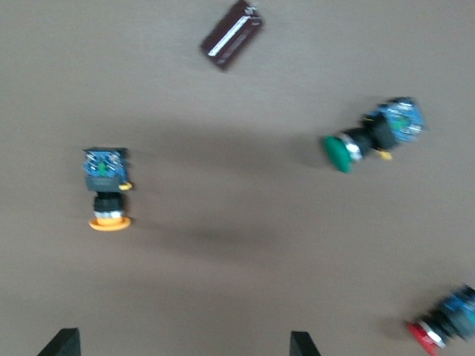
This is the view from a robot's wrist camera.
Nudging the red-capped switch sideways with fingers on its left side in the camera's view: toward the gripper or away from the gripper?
away from the gripper
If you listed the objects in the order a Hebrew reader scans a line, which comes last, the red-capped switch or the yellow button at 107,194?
the yellow button
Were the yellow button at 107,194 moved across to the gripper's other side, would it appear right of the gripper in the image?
yes
